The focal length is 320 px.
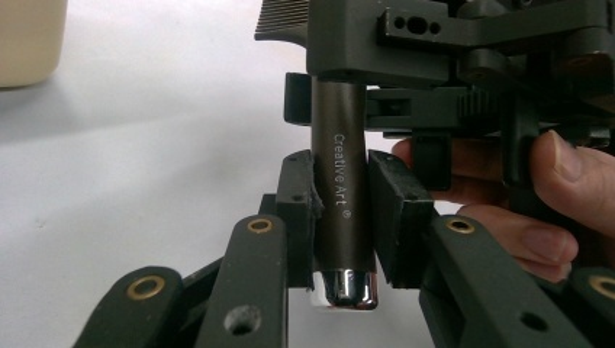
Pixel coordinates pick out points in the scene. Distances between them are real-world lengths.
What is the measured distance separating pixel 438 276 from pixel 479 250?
0.039 feet

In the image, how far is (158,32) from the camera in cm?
23.8

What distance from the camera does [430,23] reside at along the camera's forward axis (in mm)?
71

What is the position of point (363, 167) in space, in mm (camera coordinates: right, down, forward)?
(17, -2, 98)

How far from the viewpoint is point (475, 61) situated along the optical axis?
86 mm

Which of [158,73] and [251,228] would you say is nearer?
[251,228]

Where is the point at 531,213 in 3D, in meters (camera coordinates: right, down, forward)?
(0.098, 0.017, 0.137)

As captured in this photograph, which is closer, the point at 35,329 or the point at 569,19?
the point at 569,19

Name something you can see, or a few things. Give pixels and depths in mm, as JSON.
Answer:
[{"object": "dark brush handle", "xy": [341, 174], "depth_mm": 96}]

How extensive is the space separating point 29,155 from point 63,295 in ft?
0.212

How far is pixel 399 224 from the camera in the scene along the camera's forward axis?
0.075m

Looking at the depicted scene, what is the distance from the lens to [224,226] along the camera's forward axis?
0.168 m

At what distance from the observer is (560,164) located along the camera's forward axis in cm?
9.9

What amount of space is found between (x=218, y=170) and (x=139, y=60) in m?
0.096

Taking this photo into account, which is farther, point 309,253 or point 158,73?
point 158,73

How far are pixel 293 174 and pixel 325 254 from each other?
0.081ft

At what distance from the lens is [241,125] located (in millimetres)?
227

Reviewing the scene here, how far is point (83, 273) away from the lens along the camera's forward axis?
120 millimetres
